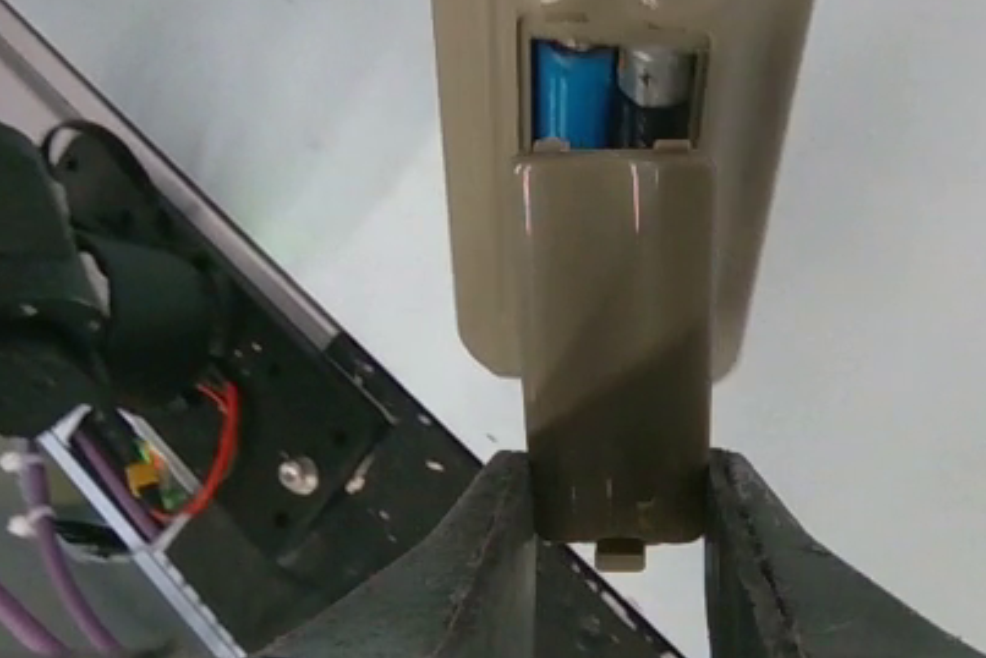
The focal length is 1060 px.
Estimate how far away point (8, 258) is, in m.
0.306
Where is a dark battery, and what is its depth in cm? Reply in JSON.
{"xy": [659, 69], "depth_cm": 12.9}
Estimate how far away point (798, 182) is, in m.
0.349
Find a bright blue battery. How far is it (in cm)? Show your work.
Position in the image: (571, 69)
Endpoints: (531, 93), (612, 97)
Size in pixels = sqrt((612 - 531)**2 + (97 - 93)**2) = 81 px
True size ~ 1.0 cm
Distance from the camera = focal length * true size / size in pixels = 1060 * 1.0 / 81 = 13.1 cm
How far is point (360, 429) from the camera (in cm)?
39.1
